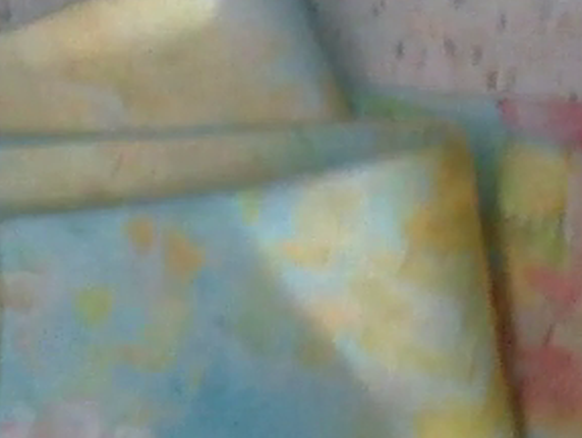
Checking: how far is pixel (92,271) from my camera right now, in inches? 5 in
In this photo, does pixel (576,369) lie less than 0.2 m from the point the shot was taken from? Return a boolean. true
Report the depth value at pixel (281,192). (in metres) 0.12 m
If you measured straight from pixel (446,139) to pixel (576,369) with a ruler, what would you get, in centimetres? 4 cm
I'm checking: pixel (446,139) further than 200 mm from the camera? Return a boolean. false
